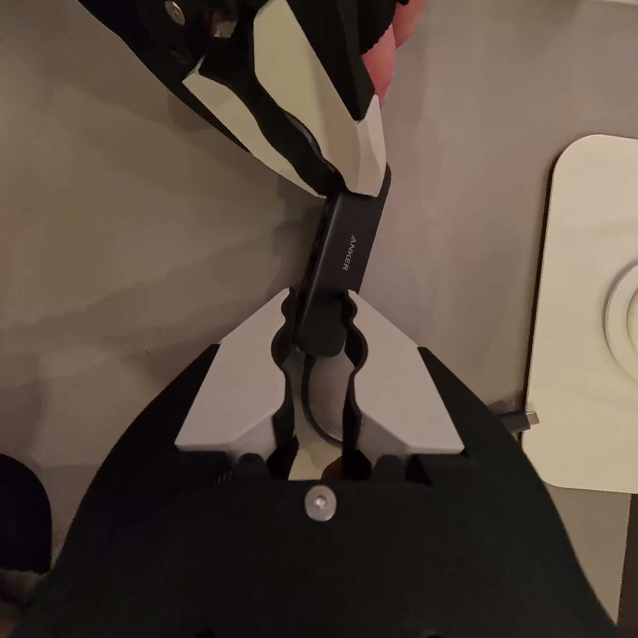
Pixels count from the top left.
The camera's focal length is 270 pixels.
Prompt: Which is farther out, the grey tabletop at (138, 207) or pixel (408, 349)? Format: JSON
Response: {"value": "grey tabletop at (138, 207)"}

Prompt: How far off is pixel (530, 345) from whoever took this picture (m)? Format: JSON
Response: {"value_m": 0.18}

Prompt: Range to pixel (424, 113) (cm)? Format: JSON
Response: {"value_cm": 17}

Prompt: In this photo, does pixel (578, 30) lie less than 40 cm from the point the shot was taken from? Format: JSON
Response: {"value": true}

